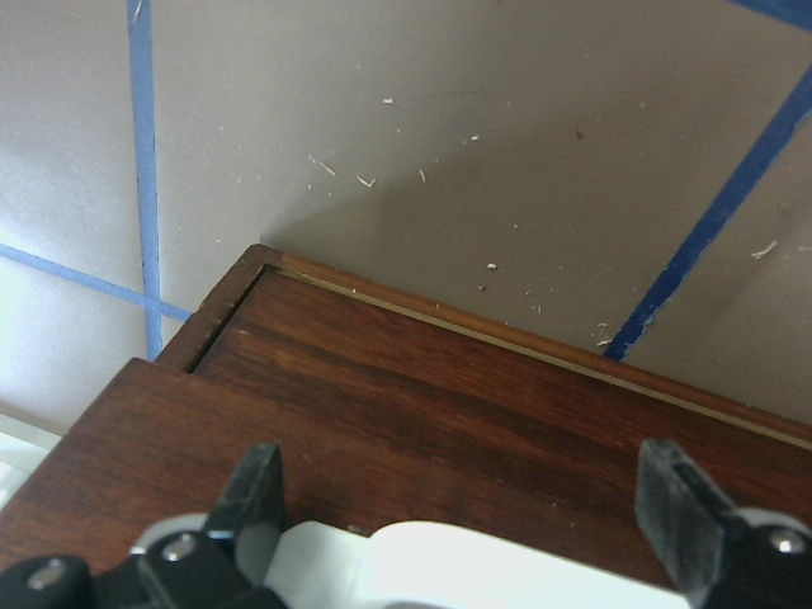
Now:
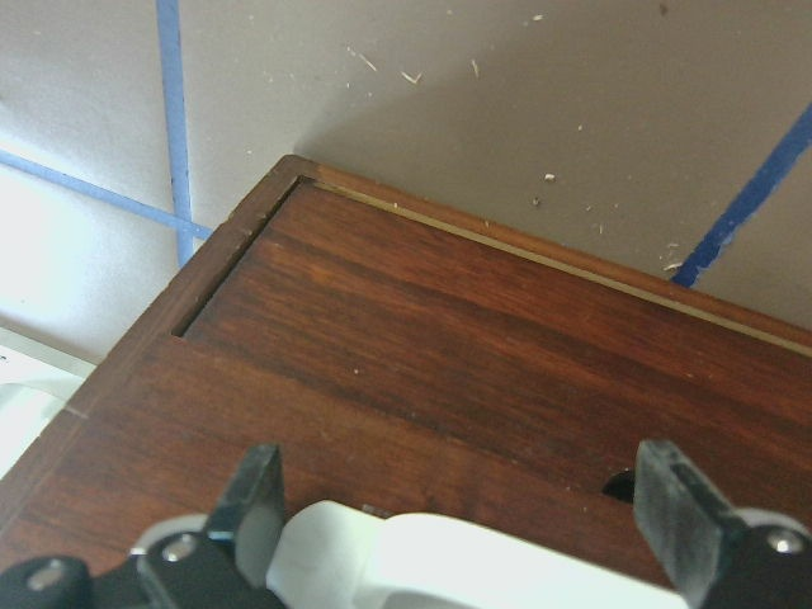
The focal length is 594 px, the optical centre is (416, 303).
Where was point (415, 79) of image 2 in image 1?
[370, 183]
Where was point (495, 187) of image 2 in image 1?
[444, 274]
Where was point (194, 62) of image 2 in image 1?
[167, 163]
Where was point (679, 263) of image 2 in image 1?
[609, 340]
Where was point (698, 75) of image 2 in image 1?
[612, 186]
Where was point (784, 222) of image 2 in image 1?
[695, 306]
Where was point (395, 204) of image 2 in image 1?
[353, 290]
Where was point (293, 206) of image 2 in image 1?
[260, 294]
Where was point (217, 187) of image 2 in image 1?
[186, 270]
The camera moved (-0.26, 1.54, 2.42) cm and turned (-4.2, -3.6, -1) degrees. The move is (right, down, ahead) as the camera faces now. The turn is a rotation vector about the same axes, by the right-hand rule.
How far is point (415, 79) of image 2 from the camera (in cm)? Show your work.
Same point in image 1: (370, 183)
Lens distortion: small
Without the rotation = (370, 183) rotated by (4.2, 3.6, 1) degrees = (409, 137)
Disparity in y = 137 - 79 = 58 px
Pixels from centre = 137 - 303 = -166 px
Depth = (focal length * move down - pixels from centre * move ahead) / disparity = (594 * 1.54 - (-166) * 2.42) / 58 = (914.76 - (-401.72)) / 58 = 1316.48 / 58 = 22.7 cm
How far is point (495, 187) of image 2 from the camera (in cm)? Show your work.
Same point in image 1: (444, 274)
Lens distortion: small
Without the rotation = (444, 274) rotated by (4.2, 3.6, 1) degrees = (483, 231)
Disparity in y = 231 - 187 = 44 px
Pixels from centre = 231 - 303 = -72 px
Depth = (focal length * move down - pixels from centre * move ahead) / disparity = (594 * 1.54 - (-72) * 2.42) / 44 = (914.76 - (-174.24)) / 44 = 1089 / 44 = 24.8 cm
